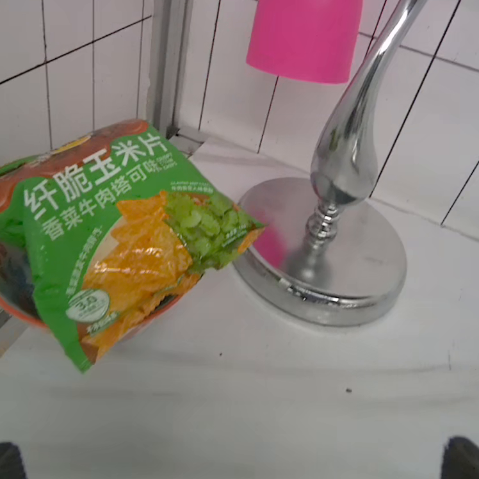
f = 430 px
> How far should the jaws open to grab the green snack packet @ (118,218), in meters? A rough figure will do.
0.11 meters
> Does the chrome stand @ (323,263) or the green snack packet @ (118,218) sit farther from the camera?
The chrome stand
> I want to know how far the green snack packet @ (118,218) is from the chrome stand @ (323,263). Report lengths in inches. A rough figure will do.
7 inches
